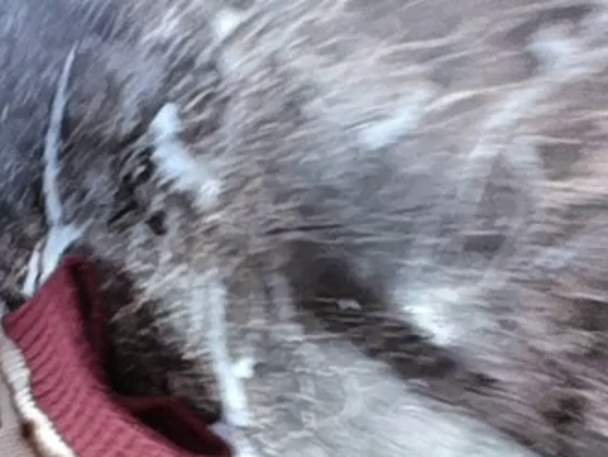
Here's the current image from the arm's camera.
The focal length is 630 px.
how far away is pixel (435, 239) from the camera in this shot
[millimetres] Around 108 millimetres.
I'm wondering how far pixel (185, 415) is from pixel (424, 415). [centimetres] Just about 5.8 centimetres.
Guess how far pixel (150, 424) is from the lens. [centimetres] About 14.1 centimetres.
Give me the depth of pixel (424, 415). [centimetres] About 11.6 centimetres.
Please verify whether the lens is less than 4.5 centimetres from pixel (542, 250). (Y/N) N
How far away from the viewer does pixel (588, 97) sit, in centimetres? Approximately 9.2 centimetres.
